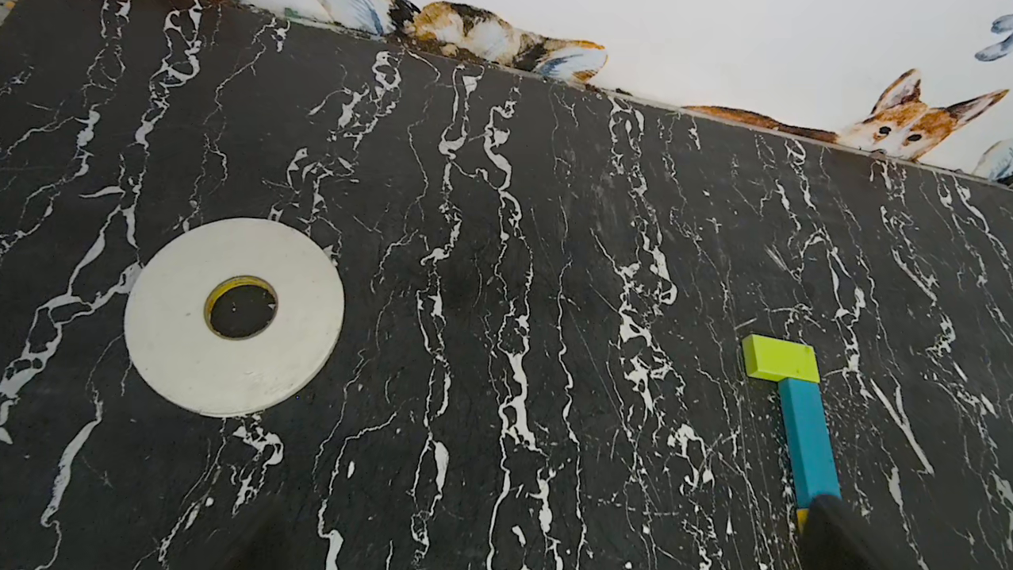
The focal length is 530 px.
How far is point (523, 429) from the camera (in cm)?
36.1
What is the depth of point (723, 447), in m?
0.40
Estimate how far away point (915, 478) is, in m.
0.43
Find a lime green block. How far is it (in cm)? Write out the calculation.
Pixel: (772, 359)
Endpoints: (743, 354), (817, 366)
Span in pixels = √((817 - 743)² + (366 - 354)²) = 75 px
True span ≈ 6.3 cm
Depth = focal length · true span / span in pixels = 530 · 6.3 / 75 = 44.5 cm
